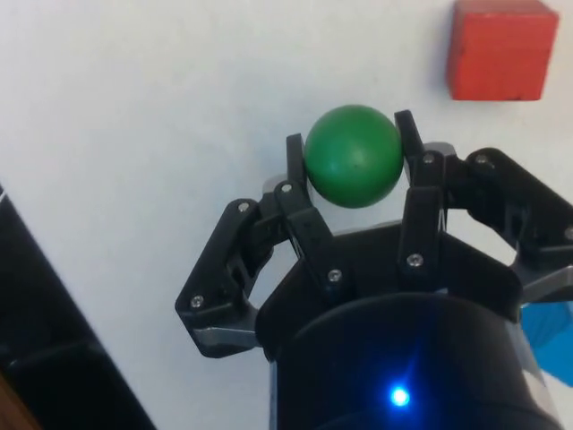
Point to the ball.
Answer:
(352, 156)

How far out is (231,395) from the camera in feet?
1.830

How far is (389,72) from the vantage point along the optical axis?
365mm

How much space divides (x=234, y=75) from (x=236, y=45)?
0.069ft

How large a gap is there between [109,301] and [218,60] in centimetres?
26.1

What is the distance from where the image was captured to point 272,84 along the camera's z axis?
1.253 feet

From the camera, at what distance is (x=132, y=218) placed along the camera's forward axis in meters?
0.462

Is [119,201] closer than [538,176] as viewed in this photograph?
No

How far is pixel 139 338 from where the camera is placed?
1.758ft

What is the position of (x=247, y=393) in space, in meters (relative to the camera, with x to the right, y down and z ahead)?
(-0.041, 0.171, 0.553)

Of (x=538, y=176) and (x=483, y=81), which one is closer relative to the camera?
(x=483, y=81)

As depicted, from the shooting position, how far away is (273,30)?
0.363 meters

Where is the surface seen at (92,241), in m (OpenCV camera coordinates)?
(-0.172, 0.015, 0.482)

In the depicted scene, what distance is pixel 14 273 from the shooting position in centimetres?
72.0

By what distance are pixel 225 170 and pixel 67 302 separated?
22.5cm

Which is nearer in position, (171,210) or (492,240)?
(492,240)

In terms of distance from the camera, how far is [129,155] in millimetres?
431

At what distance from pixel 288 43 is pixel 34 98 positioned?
0.663 ft
